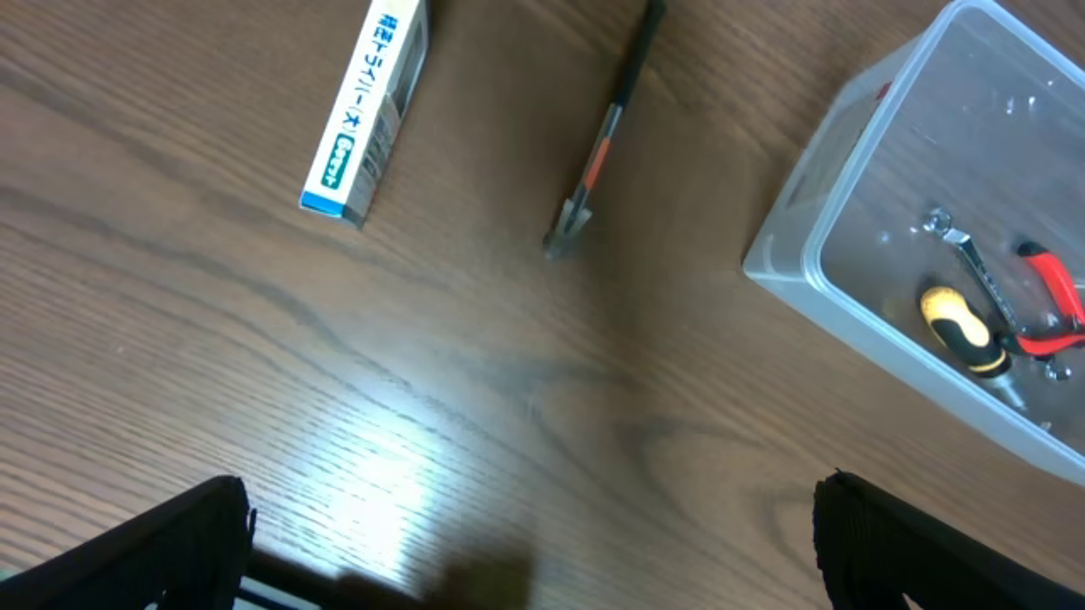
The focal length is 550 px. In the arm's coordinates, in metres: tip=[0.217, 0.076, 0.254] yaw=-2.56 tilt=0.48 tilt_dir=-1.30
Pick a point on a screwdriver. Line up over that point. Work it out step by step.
Screwdriver: at (958, 327)
Spot straight below the gripper: (481, 356)
Offset right in the image ~ 0.331 m
Offset up in the image ~ 0.019 m
Image right, in the arm's axes = (cos(yaw), sin(yaw)) = (cos(-2.56), sin(-2.56)) = (-0.836, -0.549)
Image up, in the arm's axes = (-sin(yaw), cos(yaw)) = (0.549, -0.836)
Move = offset right * image right + offset up * image up = 0.331 * (-0.836, -0.549) + 0.019 * (0.549, -0.836) = (-0.266, -0.198) m
Goal = tip + move = (0.217, 0.076) + (-0.266, -0.198) = (-0.049, -0.122) m
Length of the move = sqrt((-0.266)**2 + (-0.198)**2) = 0.332 m
Lined up to begin with (within 0.02 m)? 0.332 >= 0.02, so no
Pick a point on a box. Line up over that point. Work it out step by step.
Box: at (394, 39)
Spot straight below the gripper: (481, 356)
Offset right in the image ~ -0.048 m
Offset up in the image ~ 0.166 m
Image right, in the arm's axes = (cos(yaw), sin(yaw)) = (cos(-2.56), sin(-2.56)) = (-0.836, -0.549)
Image up, in the arm's axes = (-sin(yaw), cos(yaw)) = (0.549, -0.836)
Move = offset right * image right + offset up * image up = -0.048 * (-0.836, -0.549) + 0.166 * (0.549, -0.836) = (0.131, -0.112) m
Goal = tip + move = (0.217, 0.076) + (0.131, -0.112) = (0.348, -0.036) m
Length of the move = sqrt(0.131**2 + (-0.112)**2) = 0.172 m
Lined up to begin with (within 0.02 m)? 0.172 >= 0.02, so no
